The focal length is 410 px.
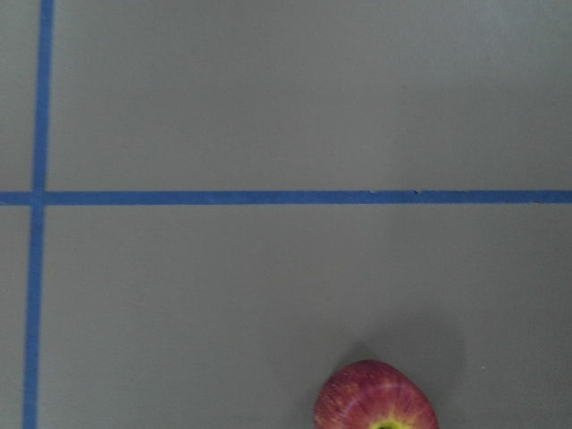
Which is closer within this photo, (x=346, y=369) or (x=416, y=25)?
(x=346, y=369)

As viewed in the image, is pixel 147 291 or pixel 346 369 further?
pixel 147 291

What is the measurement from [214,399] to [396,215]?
18.0cm

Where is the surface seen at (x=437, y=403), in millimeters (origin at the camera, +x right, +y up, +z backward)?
(106, -131, -290)

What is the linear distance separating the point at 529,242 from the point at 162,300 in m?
0.264

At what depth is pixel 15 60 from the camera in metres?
0.291

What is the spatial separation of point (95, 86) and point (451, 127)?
256mm

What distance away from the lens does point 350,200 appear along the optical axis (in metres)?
0.294

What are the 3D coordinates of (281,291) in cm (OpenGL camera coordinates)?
(-0.3, -5.3, -29.0)

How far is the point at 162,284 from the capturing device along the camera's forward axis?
0.288m

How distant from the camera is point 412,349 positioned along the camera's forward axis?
0.291 m

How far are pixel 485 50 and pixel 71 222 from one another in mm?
321

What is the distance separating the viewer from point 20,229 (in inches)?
11.25

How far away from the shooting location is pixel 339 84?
298 mm

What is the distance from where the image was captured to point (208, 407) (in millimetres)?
285

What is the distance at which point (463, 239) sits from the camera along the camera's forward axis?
0.296 metres

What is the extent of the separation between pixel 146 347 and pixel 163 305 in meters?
0.031

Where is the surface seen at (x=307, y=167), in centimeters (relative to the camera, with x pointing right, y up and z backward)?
(1.6, 3.5, -29.5)

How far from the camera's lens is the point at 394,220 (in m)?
0.295

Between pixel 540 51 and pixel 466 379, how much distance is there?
24.4 centimetres
